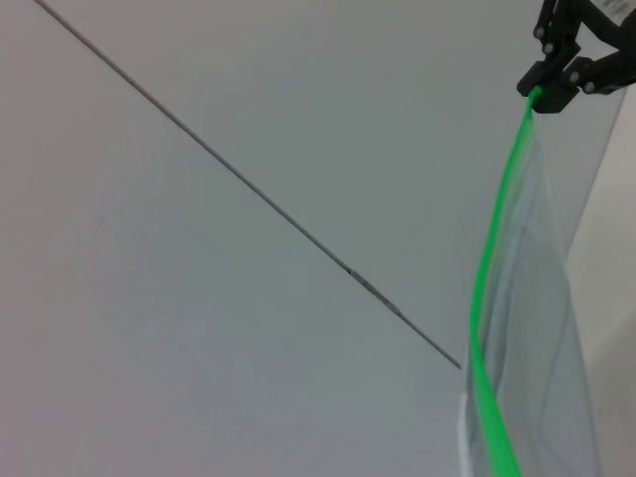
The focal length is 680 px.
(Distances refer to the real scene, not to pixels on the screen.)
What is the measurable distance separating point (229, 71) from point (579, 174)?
33.6 centimetres

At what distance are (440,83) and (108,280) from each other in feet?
0.977

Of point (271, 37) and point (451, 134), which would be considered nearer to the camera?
point (271, 37)

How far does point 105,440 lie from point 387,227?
0.233 m

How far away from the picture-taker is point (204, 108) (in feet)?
1.399

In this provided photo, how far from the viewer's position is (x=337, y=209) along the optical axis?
0.464 m

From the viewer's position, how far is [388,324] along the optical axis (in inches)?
18.50

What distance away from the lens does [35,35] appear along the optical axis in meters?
0.383

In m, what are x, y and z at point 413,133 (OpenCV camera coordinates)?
(0.071, -0.078, 0.511)

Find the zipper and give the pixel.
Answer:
[477, 347]

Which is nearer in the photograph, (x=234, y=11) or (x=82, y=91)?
(x=82, y=91)

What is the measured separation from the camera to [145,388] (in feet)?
1.233

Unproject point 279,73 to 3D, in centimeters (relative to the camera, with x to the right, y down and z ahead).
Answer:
(-2.6, -11.0, 45.9)

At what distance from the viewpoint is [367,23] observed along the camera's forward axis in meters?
0.505

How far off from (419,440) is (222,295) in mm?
171

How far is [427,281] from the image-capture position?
19.46 inches

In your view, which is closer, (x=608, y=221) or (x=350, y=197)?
(x=350, y=197)

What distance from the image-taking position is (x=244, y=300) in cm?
41.7
